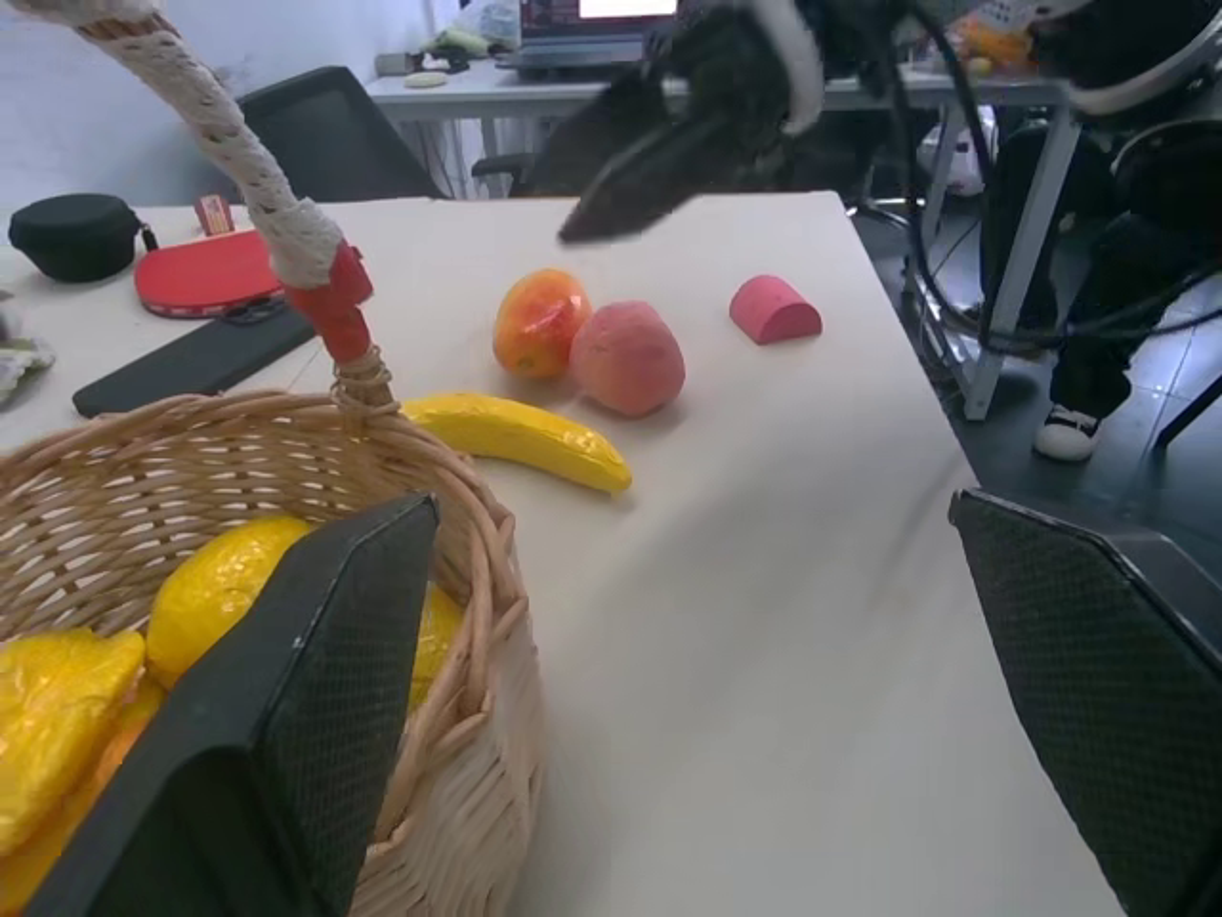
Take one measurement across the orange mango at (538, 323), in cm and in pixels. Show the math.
Physical size ≈ 7.8 cm
Edge pixels: (518, 377), (560, 270)
Size in pixels = √((560 − 518)² + (377 − 270)²) = 115 px
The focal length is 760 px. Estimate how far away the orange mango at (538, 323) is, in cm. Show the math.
Distance = focal length × physical size / size in pixels = 760 × 7.8 / 115 = 51.5 cm
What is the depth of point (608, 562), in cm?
36.2
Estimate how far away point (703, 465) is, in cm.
41.9
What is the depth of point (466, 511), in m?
0.21
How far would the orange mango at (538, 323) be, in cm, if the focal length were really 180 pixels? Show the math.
Distance = focal length × physical size / size in pixels = 180 × 7.8 / 115 = 12.2 cm
